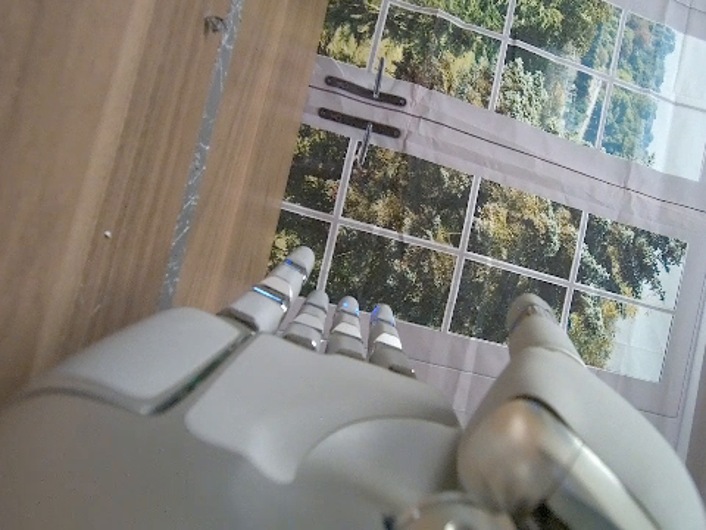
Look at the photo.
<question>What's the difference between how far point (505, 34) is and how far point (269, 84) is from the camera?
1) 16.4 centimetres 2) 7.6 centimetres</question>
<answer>1</answer>
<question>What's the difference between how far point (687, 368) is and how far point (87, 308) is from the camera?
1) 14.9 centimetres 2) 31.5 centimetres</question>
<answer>2</answer>
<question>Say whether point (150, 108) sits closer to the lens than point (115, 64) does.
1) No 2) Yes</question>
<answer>1</answer>
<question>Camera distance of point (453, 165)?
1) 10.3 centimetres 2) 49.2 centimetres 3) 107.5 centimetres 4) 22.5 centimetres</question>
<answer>2</answer>
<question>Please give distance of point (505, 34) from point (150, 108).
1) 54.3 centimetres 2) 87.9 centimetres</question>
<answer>1</answer>
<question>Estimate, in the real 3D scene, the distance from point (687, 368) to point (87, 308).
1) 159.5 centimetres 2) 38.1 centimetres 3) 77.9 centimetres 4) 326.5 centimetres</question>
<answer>3</answer>
